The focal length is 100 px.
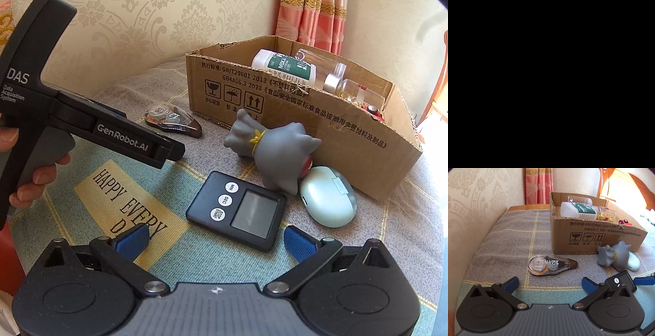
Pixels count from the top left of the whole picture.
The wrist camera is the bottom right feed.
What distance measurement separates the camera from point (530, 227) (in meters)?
0.248

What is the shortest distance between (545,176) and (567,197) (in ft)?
2.095

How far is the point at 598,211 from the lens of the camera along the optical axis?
0.253 m

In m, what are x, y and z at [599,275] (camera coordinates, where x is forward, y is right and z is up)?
(0.158, 0.089, -0.038)

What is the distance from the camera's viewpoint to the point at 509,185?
0.357 metres

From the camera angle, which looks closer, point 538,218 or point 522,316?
point 522,316

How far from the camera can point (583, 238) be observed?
6.23 inches

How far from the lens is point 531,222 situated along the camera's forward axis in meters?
0.265

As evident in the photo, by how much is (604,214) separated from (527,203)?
690 mm

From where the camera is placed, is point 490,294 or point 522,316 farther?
point 490,294

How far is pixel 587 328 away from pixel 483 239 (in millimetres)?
292

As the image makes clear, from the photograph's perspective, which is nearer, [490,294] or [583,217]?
[490,294]

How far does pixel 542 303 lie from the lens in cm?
12.9

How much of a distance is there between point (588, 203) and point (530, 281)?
309mm

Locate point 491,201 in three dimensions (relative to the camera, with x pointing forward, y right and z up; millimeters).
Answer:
(236, -193, 174)

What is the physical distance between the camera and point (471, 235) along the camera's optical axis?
6.61 inches

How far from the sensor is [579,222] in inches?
5.31
